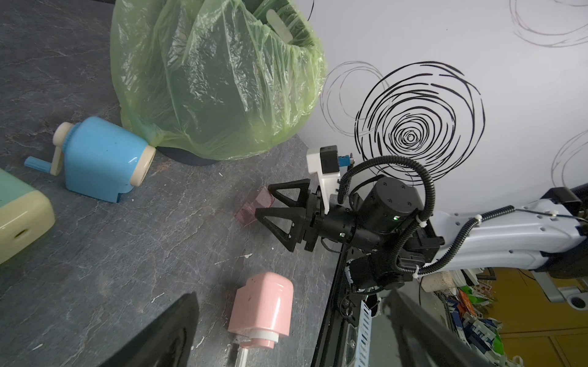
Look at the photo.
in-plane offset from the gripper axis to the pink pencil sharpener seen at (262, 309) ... left: 4cm and down: 15cm
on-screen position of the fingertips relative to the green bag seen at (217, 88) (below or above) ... below
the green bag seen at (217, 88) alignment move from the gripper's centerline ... left: 7cm and up: 8cm
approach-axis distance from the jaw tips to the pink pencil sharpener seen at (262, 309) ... 9cm
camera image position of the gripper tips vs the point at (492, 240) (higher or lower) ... lower
